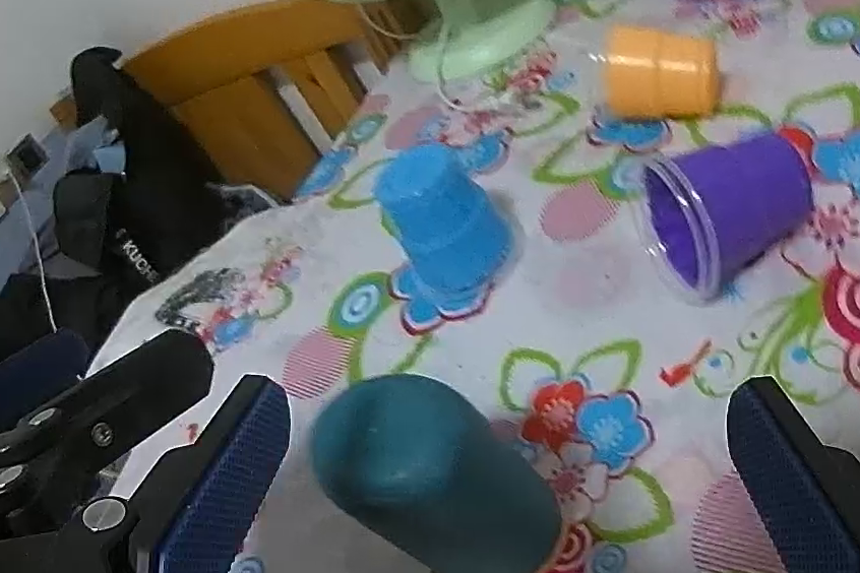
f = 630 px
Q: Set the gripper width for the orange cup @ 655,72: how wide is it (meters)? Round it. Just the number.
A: 0.08
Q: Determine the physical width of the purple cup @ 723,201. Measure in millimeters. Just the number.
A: 60
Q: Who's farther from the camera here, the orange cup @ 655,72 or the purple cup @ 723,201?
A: orange cup
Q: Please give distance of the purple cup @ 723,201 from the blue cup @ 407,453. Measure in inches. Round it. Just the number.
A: 7
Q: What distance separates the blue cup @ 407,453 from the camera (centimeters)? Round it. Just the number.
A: 18
